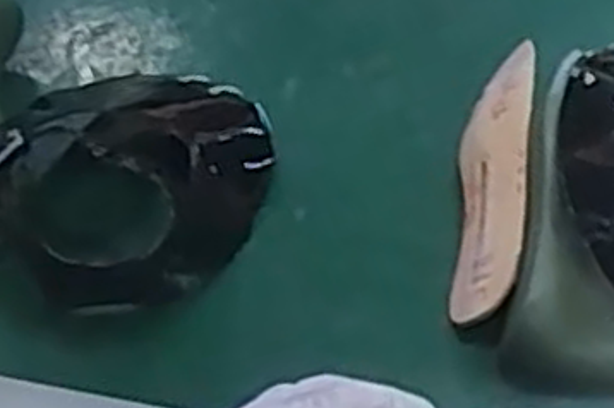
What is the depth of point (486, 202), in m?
0.61
